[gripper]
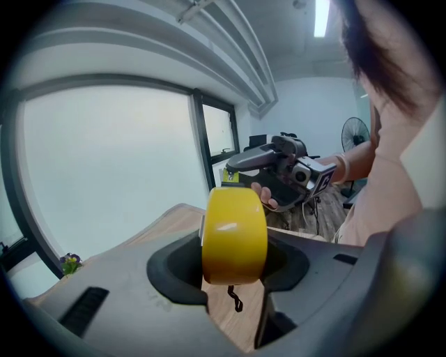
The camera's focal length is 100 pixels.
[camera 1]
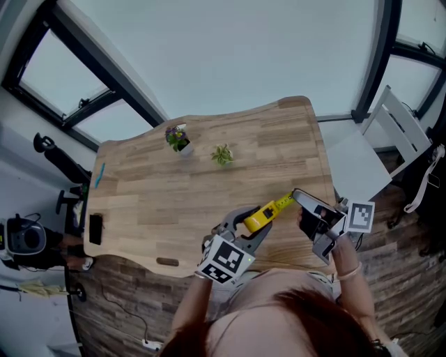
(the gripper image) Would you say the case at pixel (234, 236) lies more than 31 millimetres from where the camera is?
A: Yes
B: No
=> A: Yes
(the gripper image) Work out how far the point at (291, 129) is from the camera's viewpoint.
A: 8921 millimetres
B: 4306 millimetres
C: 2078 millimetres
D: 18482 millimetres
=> C: 2078 millimetres
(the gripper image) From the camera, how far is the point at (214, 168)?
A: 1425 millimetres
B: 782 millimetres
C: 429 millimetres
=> A: 1425 millimetres
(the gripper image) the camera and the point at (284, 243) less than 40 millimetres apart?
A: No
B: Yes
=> A: No
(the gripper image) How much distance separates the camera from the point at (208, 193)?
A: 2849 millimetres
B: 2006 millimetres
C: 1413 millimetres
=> C: 1413 millimetres
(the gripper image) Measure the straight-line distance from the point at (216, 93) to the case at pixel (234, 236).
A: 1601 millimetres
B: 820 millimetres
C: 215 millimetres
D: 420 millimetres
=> A: 1601 millimetres
